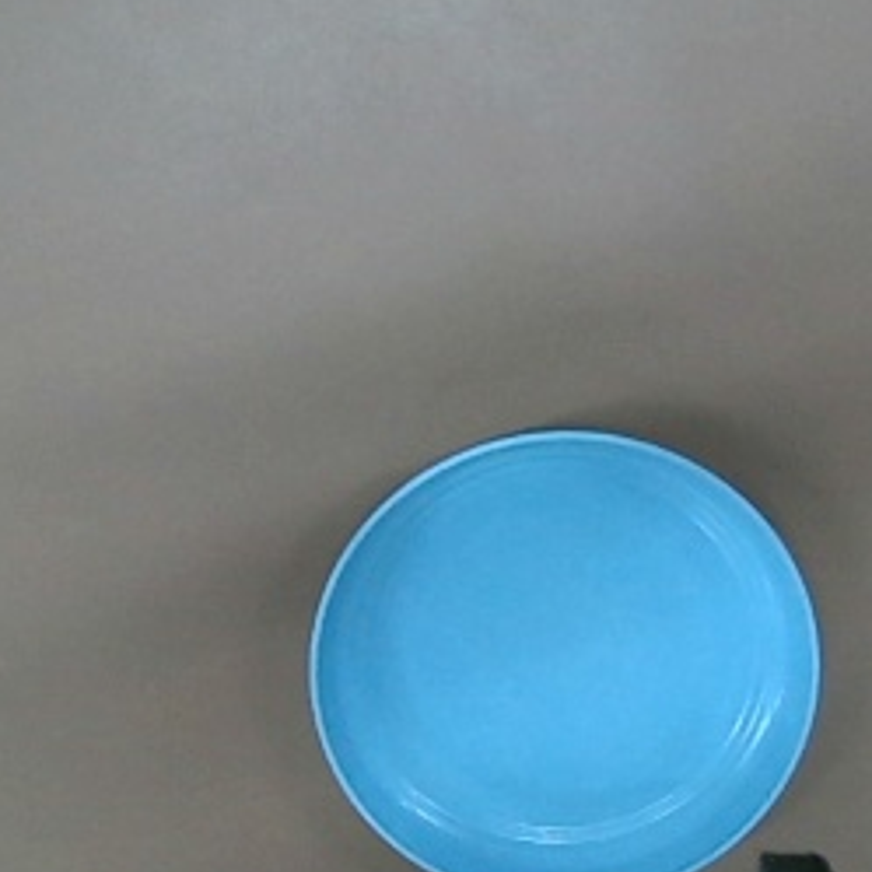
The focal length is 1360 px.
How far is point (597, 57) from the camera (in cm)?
50.6
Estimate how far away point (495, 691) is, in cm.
54.5
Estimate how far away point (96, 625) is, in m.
0.548
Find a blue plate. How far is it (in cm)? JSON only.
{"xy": [562, 653], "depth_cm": 54.2}
